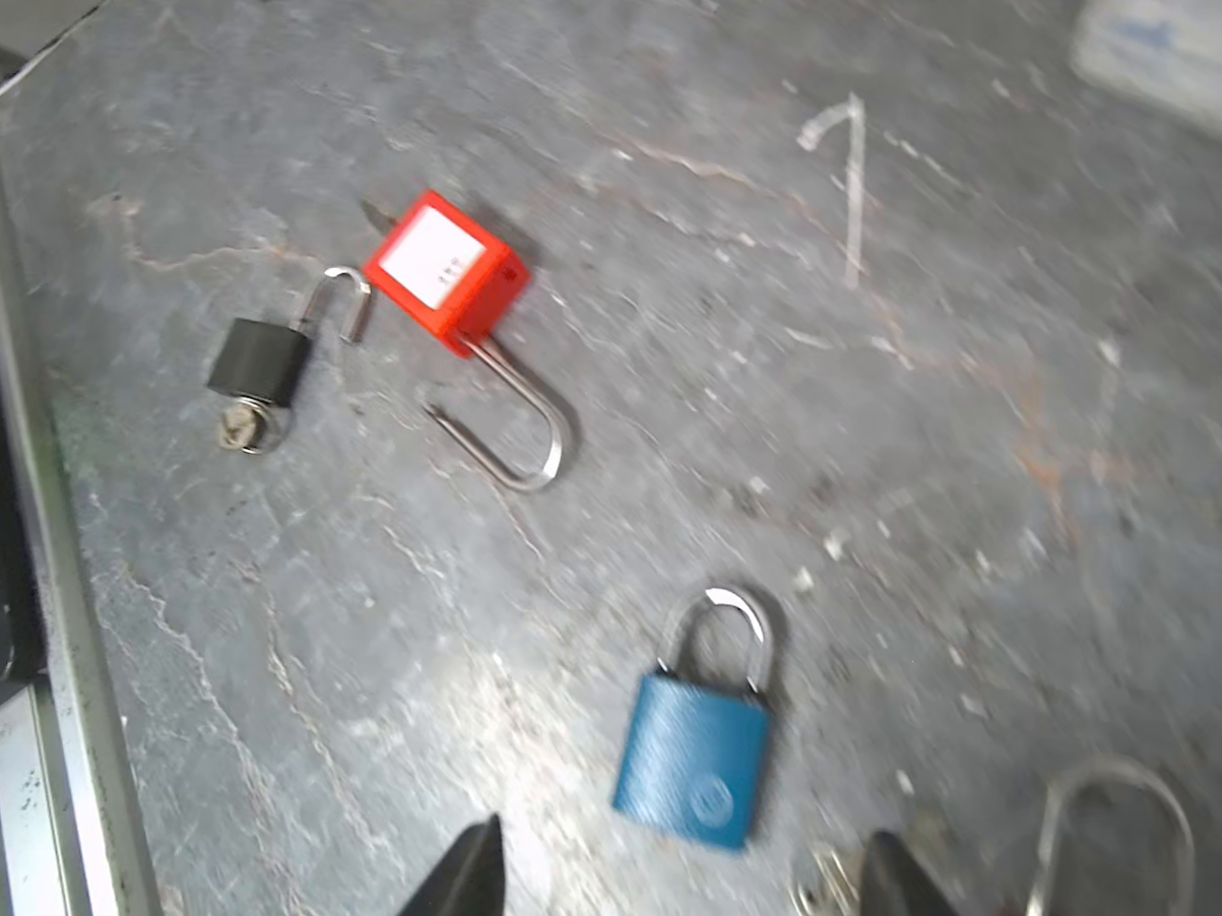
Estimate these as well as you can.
> For the black padlock near 261,360 to end up at the blue padlock near 693,761, does it shift right or left?
right
> would the black padlock near 261,360 travel farther from the camera or closer to it on its way to the blue padlock near 693,761?
closer
> If someone slid the black padlock near 261,360 over to the blue padlock near 693,761, would it travel up or down in the frame?
down
> Would a finger opening of 60mm be wide enough for the blue padlock near 693,761?
yes
